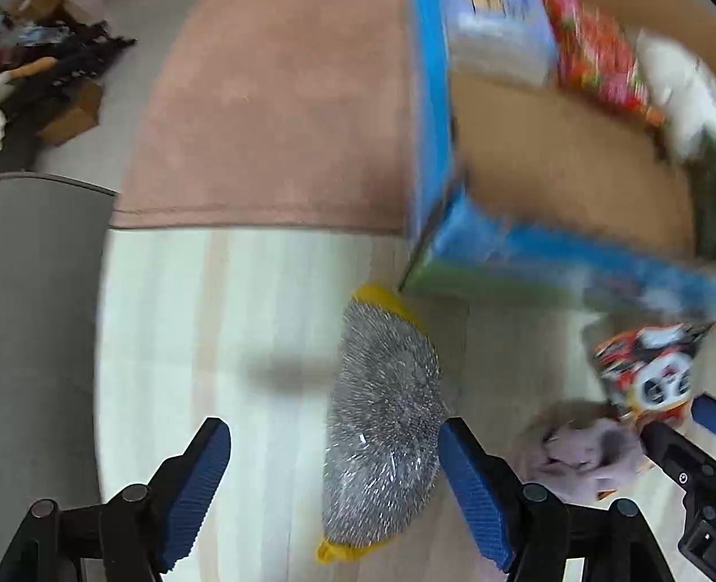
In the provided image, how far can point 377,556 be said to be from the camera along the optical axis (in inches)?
5.81

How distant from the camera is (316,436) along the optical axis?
0.16 m

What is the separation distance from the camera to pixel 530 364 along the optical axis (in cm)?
15.9

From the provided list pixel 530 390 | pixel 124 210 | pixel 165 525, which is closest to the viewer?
pixel 165 525

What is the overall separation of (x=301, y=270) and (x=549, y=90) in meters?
0.20

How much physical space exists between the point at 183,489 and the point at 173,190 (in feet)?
0.56

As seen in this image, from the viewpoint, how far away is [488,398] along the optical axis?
0.516 ft

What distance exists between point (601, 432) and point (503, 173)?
136 millimetres

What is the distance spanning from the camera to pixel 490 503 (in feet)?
0.21

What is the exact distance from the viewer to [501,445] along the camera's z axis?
0.508 ft

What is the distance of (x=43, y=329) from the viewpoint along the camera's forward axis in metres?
0.15

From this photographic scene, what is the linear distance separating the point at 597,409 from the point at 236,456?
201 millimetres

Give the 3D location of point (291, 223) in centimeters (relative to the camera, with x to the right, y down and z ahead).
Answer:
(-3.3, -3.5, 17.3)

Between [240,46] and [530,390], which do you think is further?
[240,46]

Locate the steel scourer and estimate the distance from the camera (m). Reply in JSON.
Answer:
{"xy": [384, 430], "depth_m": 0.124}

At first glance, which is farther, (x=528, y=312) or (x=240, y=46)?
(x=240, y=46)

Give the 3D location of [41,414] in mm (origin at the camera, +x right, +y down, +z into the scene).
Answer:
(-197, 71, 139)

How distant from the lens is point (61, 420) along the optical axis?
0.15 meters
